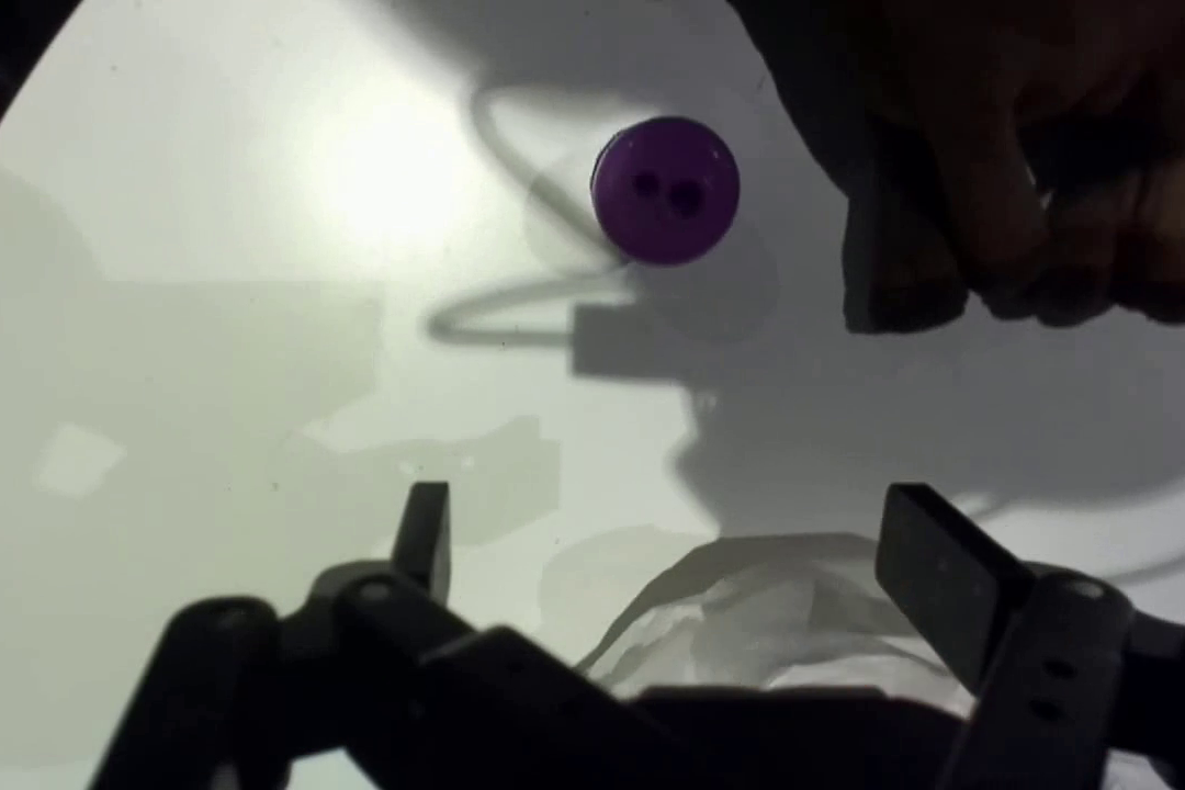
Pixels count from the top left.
The physical width of the cup at 664,191 comes out to 5 cm.
